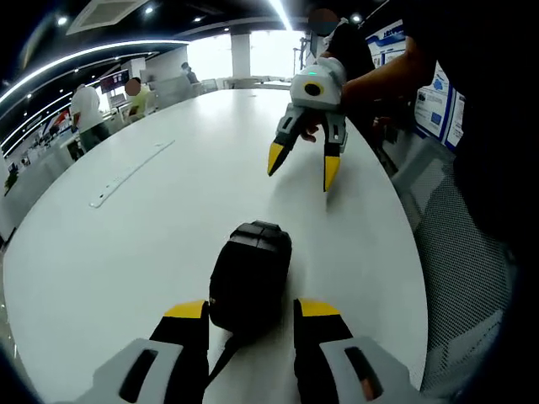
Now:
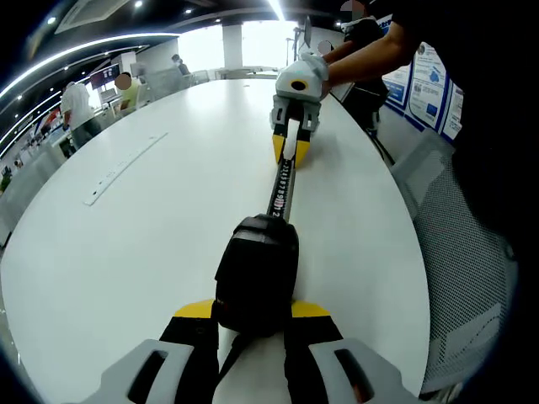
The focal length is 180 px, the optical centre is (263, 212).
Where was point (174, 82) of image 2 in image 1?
[183, 90]
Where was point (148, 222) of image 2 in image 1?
[153, 225]
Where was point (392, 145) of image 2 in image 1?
[394, 153]
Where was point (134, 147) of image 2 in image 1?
[142, 153]
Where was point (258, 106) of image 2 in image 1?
[265, 116]
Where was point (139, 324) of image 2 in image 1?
[138, 321]
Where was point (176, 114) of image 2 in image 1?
[184, 122]
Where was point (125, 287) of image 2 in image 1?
[128, 285]
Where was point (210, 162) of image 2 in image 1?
[216, 169]
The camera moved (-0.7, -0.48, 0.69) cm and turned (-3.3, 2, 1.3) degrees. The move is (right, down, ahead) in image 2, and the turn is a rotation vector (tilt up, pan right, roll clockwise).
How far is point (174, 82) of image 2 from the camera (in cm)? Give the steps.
Same point in image 1: (183, 90)
Lens distortion: too large to triangulate
Estimated depth ~ 125.7 cm
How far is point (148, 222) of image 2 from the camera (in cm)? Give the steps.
Same point in image 1: (153, 225)
Lens distortion: too large to triangulate
Estimated depth ~ 22.2 cm
